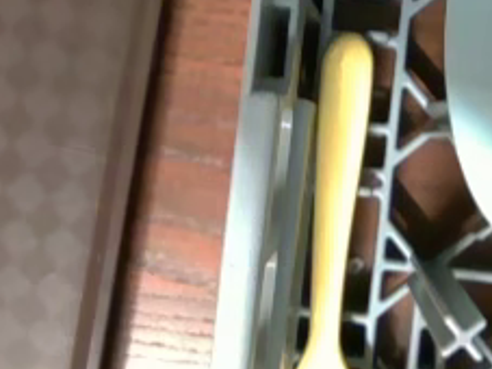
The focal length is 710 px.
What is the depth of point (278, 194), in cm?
19.0
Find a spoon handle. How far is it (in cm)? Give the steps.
Position in the image: (343, 100)
Edge pixels: (323, 336), (350, 33)
Apparent size = √((350 - 323)² + (336 - 33)²) = 304 px
True size ≈ 10.4 cm
Depth = focal length · true size / apparent size = 710 · 10.4 / 304 = 24.3 cm
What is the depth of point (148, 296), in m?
0.268
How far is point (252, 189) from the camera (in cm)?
16.6
